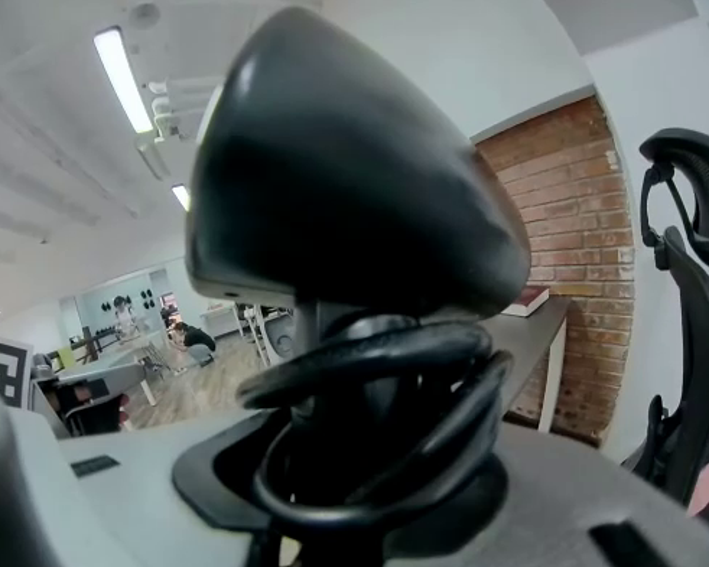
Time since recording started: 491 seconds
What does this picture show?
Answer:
A large black device with a cable coiled around its stand fills the middle of the view, with a bright room, desks, chairs and a brick wall section behind it.
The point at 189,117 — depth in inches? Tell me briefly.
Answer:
That's 56.1 inches.
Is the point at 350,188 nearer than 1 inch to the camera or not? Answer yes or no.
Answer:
No.
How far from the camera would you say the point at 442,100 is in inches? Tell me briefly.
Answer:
28.5 inches from the camera.
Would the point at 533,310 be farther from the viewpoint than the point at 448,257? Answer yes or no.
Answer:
Yes.
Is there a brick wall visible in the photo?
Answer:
Yes, on the right.
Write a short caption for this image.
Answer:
A black device with a coiled cable stands on a table in a bright workspace.
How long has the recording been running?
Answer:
The recording has been running for 491 seconds.
